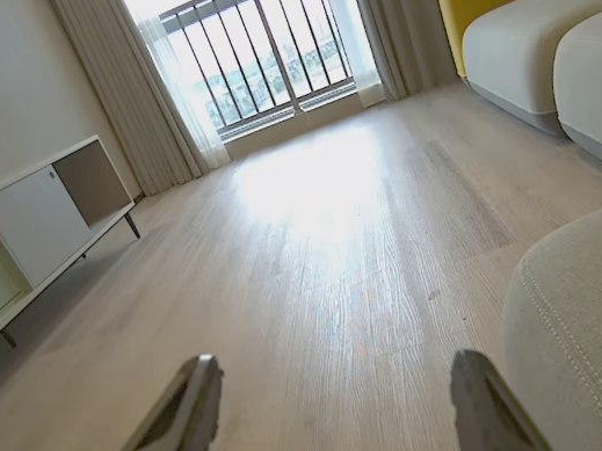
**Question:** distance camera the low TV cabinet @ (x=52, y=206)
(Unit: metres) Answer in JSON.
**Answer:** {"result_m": 2.115}

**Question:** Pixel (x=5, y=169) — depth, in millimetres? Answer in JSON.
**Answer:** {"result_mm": 2541}

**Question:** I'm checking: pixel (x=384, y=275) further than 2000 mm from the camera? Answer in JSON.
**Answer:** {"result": false}

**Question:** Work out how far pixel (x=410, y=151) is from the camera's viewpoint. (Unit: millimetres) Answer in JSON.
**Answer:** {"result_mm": 2261}

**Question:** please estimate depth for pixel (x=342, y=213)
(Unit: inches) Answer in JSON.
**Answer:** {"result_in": 74.1}

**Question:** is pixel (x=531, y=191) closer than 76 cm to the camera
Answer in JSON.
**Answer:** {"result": false}

